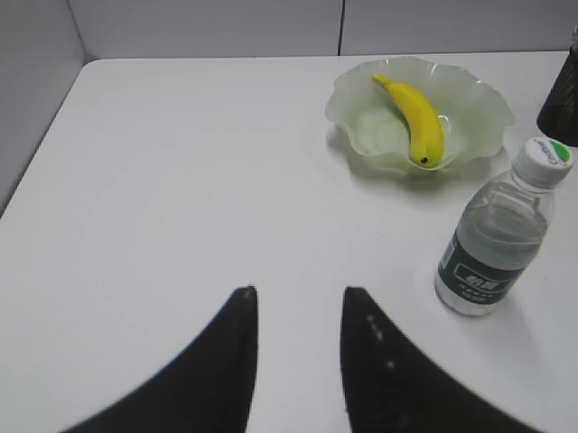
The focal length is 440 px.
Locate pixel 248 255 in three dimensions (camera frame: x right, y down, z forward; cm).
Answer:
(-3.9, 5.5, 43.5)

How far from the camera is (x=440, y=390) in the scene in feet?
0.237

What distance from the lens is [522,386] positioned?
35.1 cm

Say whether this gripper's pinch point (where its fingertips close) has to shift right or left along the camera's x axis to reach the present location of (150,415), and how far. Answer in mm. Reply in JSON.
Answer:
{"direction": "left", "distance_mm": 23}

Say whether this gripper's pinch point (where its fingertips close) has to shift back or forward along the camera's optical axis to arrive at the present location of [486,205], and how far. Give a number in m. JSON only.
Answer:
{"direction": "forward", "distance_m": 0.200}

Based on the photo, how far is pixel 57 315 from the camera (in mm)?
390

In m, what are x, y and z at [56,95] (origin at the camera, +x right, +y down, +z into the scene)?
(-0.310, -0.140, 0.598)

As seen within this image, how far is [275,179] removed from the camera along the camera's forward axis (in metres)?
0.510

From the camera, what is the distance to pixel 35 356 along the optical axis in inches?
14.34

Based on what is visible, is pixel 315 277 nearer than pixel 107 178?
Yes

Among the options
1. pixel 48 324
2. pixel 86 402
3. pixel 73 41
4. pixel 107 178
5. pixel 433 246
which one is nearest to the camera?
pixel 86 402

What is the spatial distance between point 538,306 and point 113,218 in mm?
418

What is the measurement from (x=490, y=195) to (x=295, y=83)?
0.397 m

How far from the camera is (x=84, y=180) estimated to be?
0.506 metres

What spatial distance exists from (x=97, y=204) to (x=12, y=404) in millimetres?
207

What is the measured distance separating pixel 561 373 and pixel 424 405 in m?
0.367

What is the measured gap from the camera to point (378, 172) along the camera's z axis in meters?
0.518

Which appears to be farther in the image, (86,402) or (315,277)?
(315,277)

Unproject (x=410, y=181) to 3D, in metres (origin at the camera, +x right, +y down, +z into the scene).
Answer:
(0.139, -0.021, 0.507)

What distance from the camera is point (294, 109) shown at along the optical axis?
0.605 meters

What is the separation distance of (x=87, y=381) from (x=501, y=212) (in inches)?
13.22

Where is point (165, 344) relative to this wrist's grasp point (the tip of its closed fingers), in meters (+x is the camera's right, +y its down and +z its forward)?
(-0.105, 0.085, 0.252)

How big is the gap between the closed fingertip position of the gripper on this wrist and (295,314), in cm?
27.9

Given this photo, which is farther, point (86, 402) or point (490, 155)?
point (490, 155)

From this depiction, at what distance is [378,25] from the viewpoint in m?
0.681

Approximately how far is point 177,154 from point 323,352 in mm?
298

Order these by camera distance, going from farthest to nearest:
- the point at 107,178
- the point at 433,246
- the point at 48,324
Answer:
the point at 107,178, the point at 433,246, the point at 48,324
